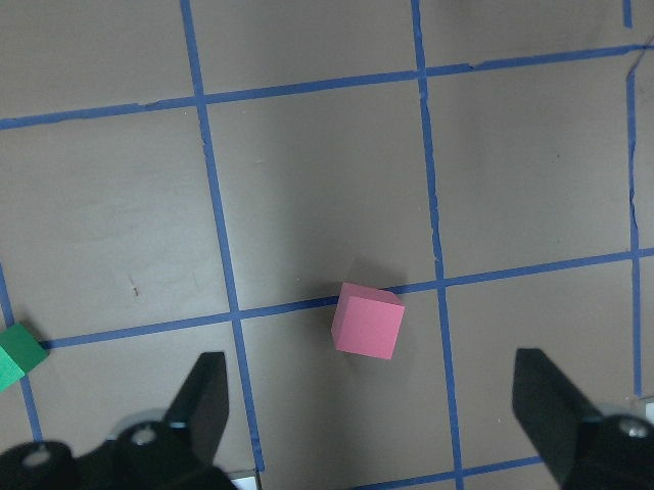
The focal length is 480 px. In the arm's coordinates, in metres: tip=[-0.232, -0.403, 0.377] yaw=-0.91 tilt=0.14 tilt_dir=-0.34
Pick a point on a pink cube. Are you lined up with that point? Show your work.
Pink cube: pixel (368, 322)
Going straight down, the gripper lands at: (312, 235)
Offset right in the image ≈ 0.052 m
Offset up in the image ≈ -0.085 m
Image right, in the arm's axes = (cos(yaw), sin(yaw)) = (cos(-0.91), sin(-0.91)) = (0.614, -0.790)
Image up, in the arm's axes = (-sin(yaw), cos(yaw)) = (0.790, 0.614)
Move = offset right × image right + offset up × image up = 0.052 × (0.614, -0.790) + (-0.085) × (0.790, 0.614) = (-0.035, -0.093) m
Target = tip + move = (-0.232, -0.403) + (-0.035, -0.093) = (-0.267, -0.496) m
Length of the move = √((-0.035)² + (-0.093)²) = 0.099 m
Lined up (within 0.02 m)? 0.099 ≥ 0.02, so no
